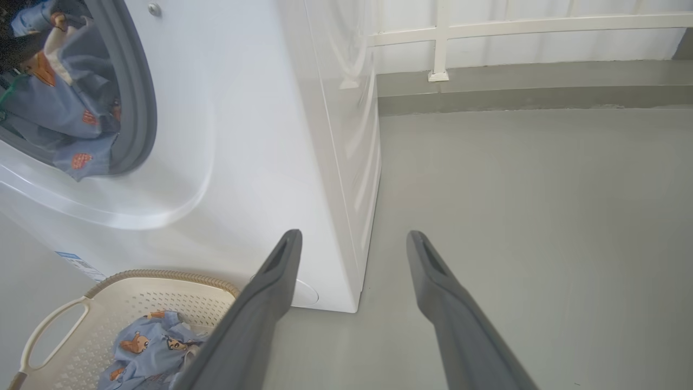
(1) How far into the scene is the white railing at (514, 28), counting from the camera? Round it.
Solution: 81 cm
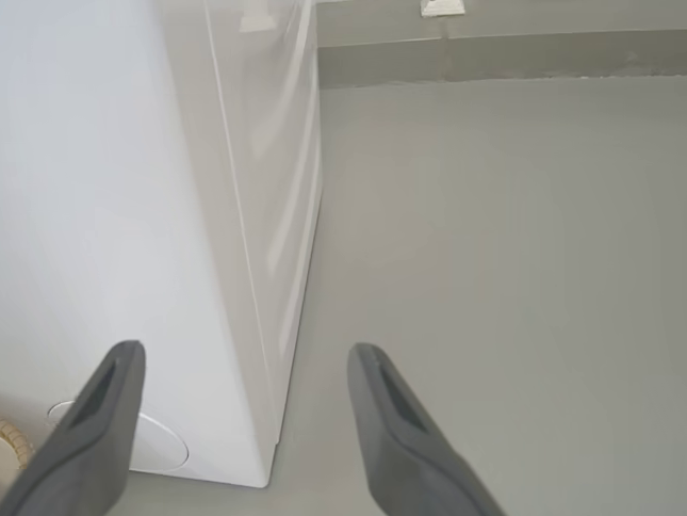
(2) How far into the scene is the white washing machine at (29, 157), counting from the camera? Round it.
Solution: 20 cm
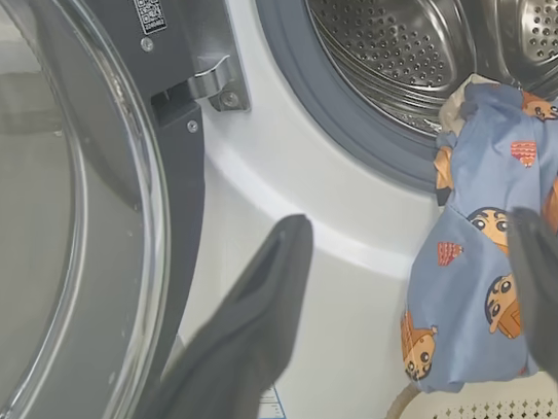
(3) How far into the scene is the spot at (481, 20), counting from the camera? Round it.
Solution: 63 cm
